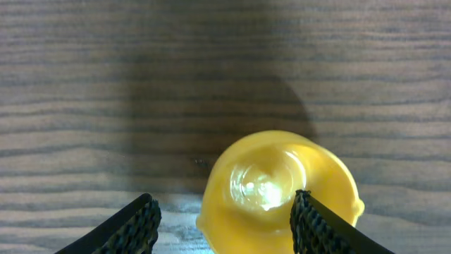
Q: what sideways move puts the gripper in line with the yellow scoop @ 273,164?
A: Right 0.9 inches.
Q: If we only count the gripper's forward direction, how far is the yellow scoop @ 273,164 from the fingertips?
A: 0.9 inches.
